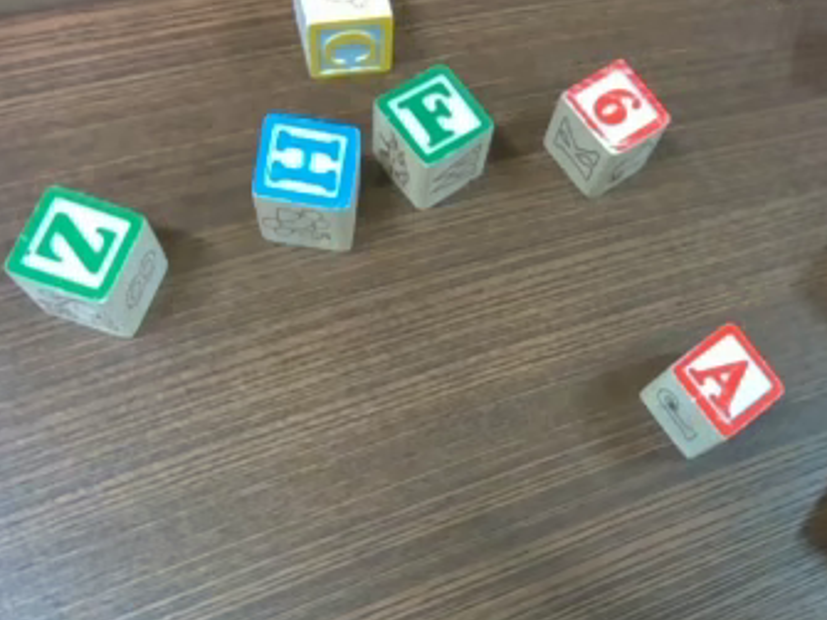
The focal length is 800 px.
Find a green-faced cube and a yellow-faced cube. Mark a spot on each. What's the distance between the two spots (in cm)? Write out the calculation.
Green-faced cube: at (433, 122), depth ≈ 25.8 cm
Yellow-faced cube: at (334, 28), depth ≈ 26.6 cm
Difference across the image ≈ 4.9 cm
Depth difference = 26.6 - 25.8 = 0.8 cm
Distance = √(difference across the image² + depth difference²) = √(4.9² + 0.8²) = 5.0 cm
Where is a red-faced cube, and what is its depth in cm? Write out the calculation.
Pixel: (608, 119)
Edges: (561, 164), (649, 92)
Apparent size = √((649 - 561)² + (164 - 92)²) = 114 px
Actual size ≈ 3.9 cm
Distance from the camera = focal length · actual size / apparent size = 800 · 3.9 / 114 = 27.4 cm
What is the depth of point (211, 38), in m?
0.284
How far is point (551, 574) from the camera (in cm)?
25.9
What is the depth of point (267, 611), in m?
0.239
